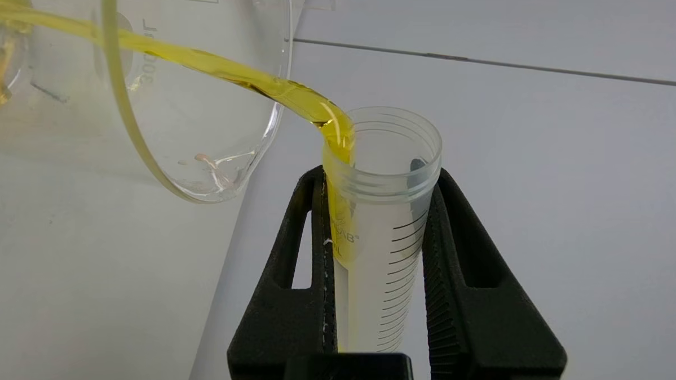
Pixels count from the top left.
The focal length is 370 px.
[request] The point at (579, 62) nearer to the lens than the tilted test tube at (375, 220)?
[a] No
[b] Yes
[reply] [a] No
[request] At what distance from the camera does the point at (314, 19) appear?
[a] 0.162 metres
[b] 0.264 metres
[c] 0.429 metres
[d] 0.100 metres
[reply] [c] 0.429 metres
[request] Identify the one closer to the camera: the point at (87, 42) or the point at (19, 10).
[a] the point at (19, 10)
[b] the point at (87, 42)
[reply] [a] the point at (19, 10)
